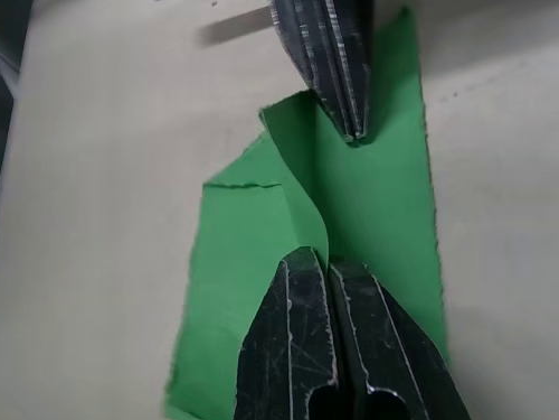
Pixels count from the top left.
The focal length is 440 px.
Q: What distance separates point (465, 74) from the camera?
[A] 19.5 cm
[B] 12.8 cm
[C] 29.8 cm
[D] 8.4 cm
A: B
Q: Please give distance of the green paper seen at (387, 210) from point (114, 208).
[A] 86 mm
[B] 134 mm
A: A
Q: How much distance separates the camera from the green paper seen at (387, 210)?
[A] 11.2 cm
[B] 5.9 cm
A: A
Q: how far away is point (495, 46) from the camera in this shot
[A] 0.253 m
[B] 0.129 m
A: B
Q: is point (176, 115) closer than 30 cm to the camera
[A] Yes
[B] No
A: A
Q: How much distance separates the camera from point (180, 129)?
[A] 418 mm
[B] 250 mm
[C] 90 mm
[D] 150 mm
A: D
